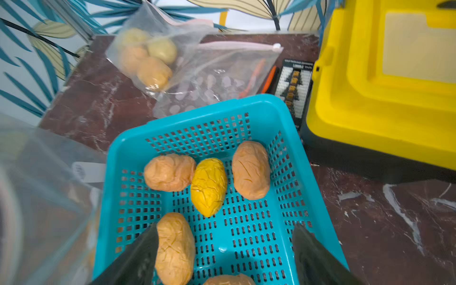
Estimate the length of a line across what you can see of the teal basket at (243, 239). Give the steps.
Real size: about 26.8 cm
Opposite edges: (104, 189), (318, 189)
Apparent size = 318 - 104 = 214 px
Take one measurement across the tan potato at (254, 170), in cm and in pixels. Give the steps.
Real size: about 5.9 cm
Opposite edges: (232, 170), (270, 170)
Apparent size = 270 - 232 = 38 px
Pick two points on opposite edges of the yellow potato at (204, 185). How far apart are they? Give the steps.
Real size: about 5.6 cm
Opposite edges: (191, 183), (225, 190)
Apparent size = sqrt((225 - 191)^2 + (190 - 183)^2) = 35 px
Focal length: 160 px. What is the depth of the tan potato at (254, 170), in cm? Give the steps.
Distance from the camera = focal length * real size / apparent size = 160 * 5.9 / 38 = 24.8 cm
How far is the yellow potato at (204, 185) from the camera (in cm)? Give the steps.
Distance from the camera = focal length * real size / apparent size = 160 * 5.6 / 35 = 25.6 cm
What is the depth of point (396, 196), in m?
0.243
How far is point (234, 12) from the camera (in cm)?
42.1
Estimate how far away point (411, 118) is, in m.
0.121
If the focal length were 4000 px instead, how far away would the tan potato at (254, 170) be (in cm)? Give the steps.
Distance from the camera = focal length * real size / apparent size = 4000 * 5.9 / 38 = 621.1 cm
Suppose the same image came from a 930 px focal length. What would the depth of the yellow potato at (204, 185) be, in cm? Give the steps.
Distance from the camera = focal length * real size / apparent size = 930 * 5.6 / 35 = 148.8 cm
